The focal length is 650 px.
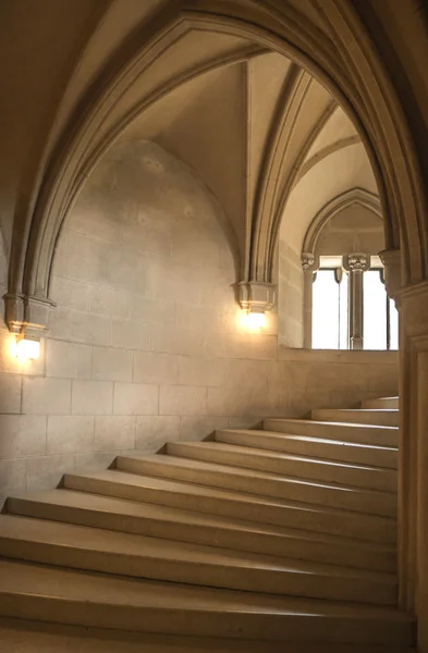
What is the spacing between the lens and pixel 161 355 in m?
7.20

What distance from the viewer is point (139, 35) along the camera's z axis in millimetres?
5445

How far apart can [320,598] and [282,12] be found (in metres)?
3.79

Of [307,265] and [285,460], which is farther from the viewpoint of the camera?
[307,265]

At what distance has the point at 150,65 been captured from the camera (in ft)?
18.9

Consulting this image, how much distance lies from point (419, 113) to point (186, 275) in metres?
4.12

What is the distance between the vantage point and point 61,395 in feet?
20.8

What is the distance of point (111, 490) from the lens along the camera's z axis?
576cm

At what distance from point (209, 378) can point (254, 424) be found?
74cm

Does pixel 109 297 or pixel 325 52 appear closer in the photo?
pixel 325 52

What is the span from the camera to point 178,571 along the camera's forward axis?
4.32m

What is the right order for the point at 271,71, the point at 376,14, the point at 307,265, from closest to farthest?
the point at 376,14
the point at 271,71
the point at 307,265

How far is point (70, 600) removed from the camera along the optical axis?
401 cm

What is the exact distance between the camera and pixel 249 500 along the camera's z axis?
499 centimetres

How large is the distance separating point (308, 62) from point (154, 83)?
6.76ft

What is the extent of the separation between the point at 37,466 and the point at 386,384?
3888mm

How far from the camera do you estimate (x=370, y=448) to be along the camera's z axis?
5195mm

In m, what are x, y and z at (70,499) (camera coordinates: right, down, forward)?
(-1.24, 1.49, 5.65)

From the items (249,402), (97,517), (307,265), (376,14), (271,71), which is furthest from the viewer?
(307,265)

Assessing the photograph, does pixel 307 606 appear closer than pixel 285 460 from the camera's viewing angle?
Yes

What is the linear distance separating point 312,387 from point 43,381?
10.1 ft

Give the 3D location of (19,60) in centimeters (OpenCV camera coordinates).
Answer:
(-161, -221, 541)

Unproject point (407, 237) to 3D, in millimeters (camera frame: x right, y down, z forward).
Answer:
(1129, -517, 3803)
